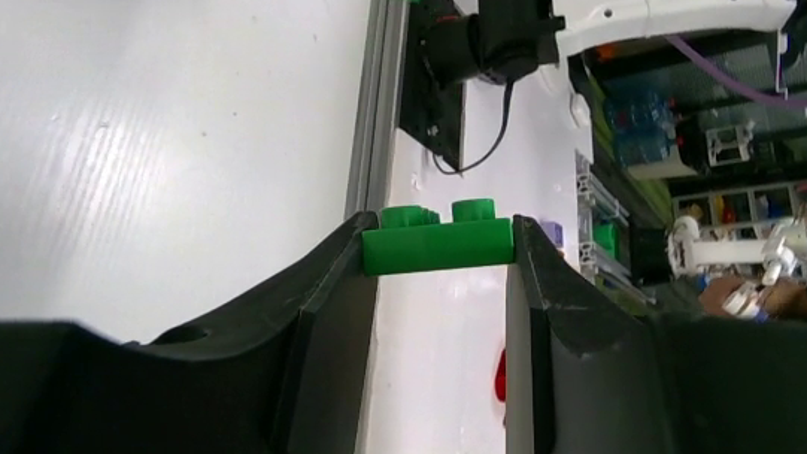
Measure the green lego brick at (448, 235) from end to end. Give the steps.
Actual span: about 3.2 cm
Edges: (363, 244), (510, 230)
Apparent span = sqrt((510 - 363)^2 + (244 - 230)^2) = 148 px
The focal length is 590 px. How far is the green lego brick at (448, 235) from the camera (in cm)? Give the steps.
Depth = focal length * actual span / apparent span = 590 * 3.2 / 148 = 12.8 cm
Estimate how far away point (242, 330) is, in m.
0.077
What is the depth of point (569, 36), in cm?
51.2
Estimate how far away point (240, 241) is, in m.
0.376
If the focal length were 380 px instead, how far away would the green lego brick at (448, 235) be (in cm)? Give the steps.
Depth = focal length * actual span / apparent span = 380 * 3.2 / 148 = 8.2 cm
